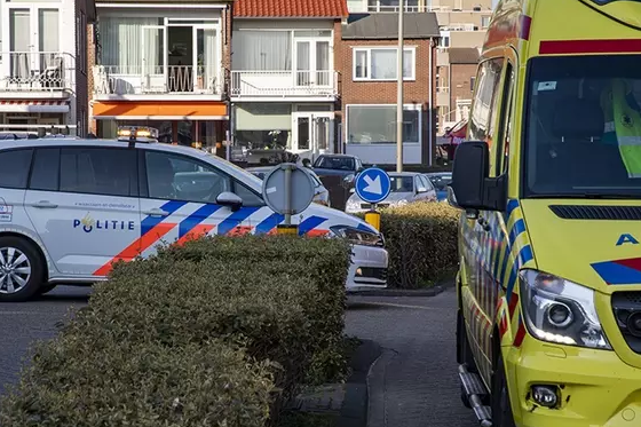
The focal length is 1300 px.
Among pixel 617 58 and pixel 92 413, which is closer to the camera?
pixel 92 413

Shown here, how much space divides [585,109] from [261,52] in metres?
48.9

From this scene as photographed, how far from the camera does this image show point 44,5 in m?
34.2

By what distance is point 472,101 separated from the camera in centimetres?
1042

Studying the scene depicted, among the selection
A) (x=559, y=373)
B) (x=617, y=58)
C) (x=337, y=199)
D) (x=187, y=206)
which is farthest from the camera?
(x=337, y=199)

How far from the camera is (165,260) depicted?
8.95 metres

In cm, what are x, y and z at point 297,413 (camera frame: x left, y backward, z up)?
(14, -788, -121)

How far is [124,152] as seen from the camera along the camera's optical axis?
15329 millimetres

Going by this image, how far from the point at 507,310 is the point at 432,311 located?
30.1 feet

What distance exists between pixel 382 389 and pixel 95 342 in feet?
15.8

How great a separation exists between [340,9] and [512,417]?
49243 mm

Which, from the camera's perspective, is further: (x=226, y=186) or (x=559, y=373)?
(x=226, y=186)

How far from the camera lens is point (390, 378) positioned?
34.6 feet

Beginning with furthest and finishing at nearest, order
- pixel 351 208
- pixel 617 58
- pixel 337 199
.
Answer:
pixel 337 199, pixel 351 208, pixel 617 58

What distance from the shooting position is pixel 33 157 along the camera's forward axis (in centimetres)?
1541

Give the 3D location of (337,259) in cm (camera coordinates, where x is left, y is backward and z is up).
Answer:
(-12, -933, -33)

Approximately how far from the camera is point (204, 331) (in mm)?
6020

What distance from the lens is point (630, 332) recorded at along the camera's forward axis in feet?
19.6

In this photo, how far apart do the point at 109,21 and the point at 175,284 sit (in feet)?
128

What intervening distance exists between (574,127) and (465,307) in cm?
244

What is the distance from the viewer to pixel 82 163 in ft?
50.5

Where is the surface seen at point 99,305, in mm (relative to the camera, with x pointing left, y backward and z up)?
(1120, -6559, -463)

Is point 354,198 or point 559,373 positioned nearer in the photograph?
point 559,373
